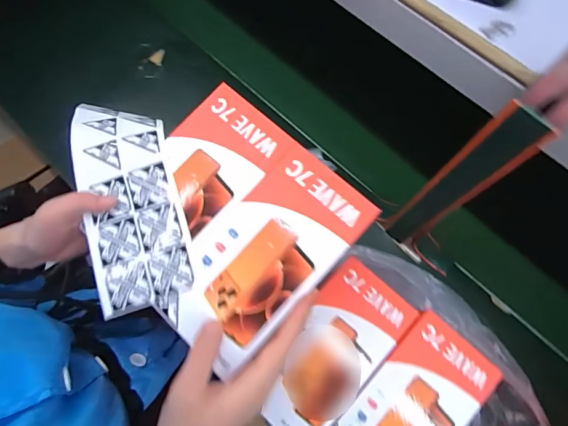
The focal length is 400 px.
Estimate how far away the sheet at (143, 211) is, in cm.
34.9
